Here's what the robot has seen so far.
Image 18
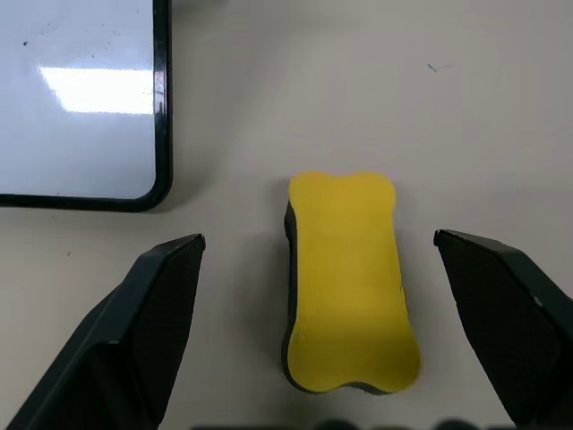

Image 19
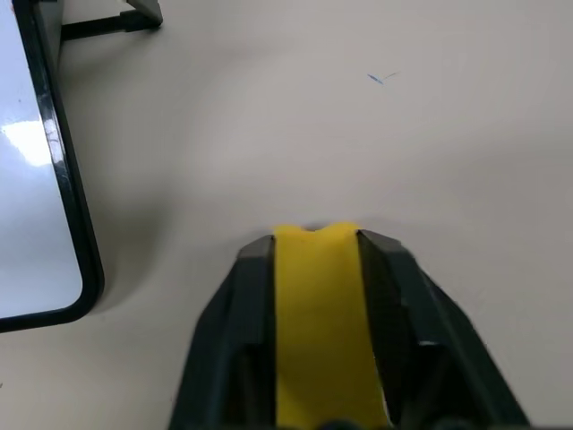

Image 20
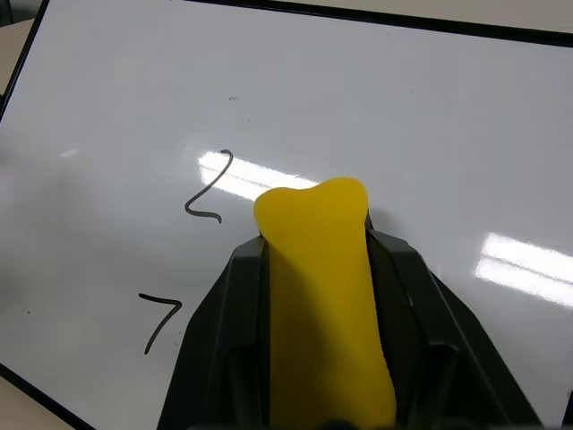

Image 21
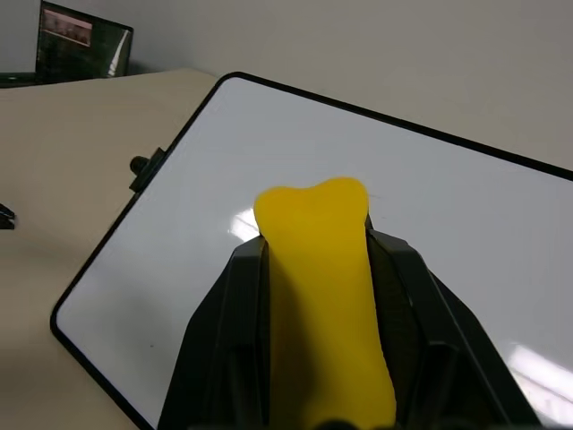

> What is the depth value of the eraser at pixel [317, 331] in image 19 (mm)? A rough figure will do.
90 mm
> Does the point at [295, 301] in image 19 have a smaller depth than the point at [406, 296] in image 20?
no
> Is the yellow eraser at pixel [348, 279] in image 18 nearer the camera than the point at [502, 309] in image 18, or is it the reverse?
the point at [502, 309] in image 18
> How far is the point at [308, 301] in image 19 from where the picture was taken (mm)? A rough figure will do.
94 mm
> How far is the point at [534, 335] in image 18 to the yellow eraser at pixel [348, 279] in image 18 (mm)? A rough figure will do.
50 mm
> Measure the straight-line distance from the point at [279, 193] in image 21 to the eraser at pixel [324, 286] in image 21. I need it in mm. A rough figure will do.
31 mm
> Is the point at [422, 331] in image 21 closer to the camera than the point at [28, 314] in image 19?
yes
